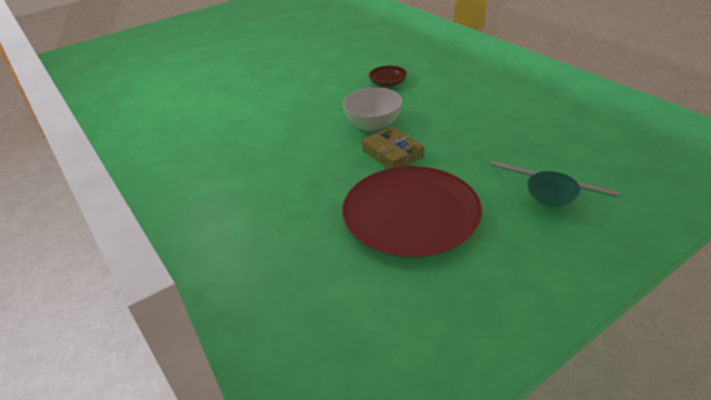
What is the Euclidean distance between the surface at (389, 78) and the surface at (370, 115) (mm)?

177

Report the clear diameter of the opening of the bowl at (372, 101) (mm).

121

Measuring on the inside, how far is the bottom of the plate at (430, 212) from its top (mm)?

14

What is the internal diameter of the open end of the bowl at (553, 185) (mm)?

82

